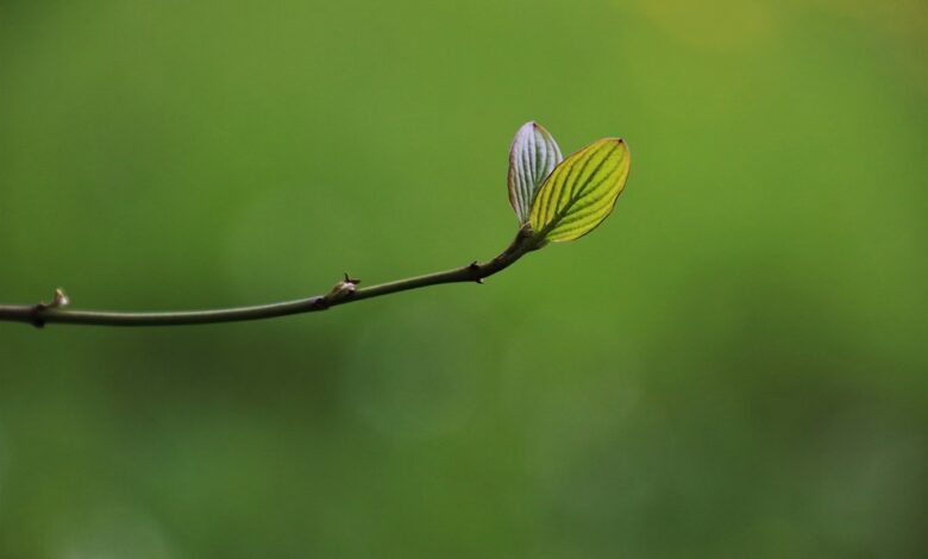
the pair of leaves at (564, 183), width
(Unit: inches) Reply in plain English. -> The width of the pair of leaves at (564, 183) is 1.0 inches.
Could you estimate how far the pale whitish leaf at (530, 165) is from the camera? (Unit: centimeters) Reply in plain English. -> Seen from the camera, the pale whitish leaf at (530, 165) lies at a depth of 31.0 centimeters.
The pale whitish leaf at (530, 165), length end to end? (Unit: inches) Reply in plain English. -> End to end, the pale whitish leaf at (530, 165) spans about 0.9 inches.
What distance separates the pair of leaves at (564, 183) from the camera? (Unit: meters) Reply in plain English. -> The depth of the pair of leaves at (564, 183) is 0.299 meters.
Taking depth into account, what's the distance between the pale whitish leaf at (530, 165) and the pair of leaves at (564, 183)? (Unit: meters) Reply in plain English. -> The pale whitish leaf at (530, 165) and the pair of leaves at (564, 183) sit about 0.014 meters from each other.
